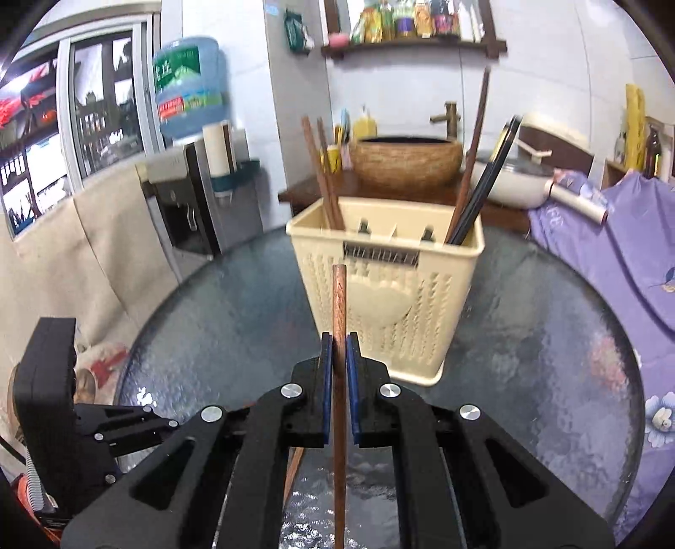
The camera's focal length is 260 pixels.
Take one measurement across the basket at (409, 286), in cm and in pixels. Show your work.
Physical size ~ 13.4 cm
Edges: (294, 249), (463, 306)
Size in pixels = sqrt((463 - 294)**2 + (306 - 249)**2) = 178 px
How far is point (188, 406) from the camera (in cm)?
22.7
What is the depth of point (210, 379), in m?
0.26
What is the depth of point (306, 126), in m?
0.22
